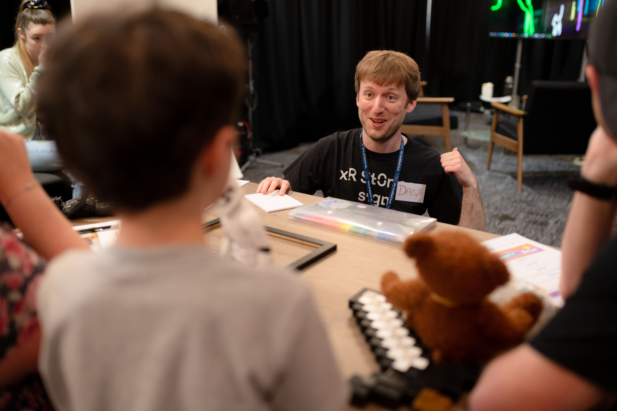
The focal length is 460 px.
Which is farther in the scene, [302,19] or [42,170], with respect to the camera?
[302,19]

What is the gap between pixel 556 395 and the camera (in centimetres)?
54

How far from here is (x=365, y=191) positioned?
5.61 ft

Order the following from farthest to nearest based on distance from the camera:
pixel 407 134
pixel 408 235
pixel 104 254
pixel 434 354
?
pixel 407 134, pixel 408 235, pixel 434 354, pixel 104 254

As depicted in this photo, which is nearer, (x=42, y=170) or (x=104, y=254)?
(x=104, y=254)

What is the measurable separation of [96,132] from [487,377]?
546 mm

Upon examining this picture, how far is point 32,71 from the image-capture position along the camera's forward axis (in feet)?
9.07

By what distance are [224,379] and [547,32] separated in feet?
19.8

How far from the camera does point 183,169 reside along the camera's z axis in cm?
45

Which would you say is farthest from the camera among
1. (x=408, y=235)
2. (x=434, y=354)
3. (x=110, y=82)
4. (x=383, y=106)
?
(x=383, y=106)

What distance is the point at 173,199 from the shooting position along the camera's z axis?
0.47m

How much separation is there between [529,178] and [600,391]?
12.9 feet

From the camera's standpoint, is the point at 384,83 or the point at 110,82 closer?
the point at 110,82

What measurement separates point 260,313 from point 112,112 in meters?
0.23

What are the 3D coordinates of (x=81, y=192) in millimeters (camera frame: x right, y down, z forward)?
(-780, -43, 1575)

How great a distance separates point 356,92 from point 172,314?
1.49 meters

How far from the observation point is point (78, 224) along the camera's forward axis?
49.8 inches

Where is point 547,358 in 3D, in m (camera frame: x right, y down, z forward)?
(0.28, 0.18, 0.54)

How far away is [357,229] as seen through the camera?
1.19 metres

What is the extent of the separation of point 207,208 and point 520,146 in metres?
3.16

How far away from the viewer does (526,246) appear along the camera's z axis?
1.08 meters

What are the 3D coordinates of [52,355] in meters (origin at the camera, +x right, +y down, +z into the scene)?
(-0.28, 0.17, 0.51)

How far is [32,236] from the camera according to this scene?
78 cm
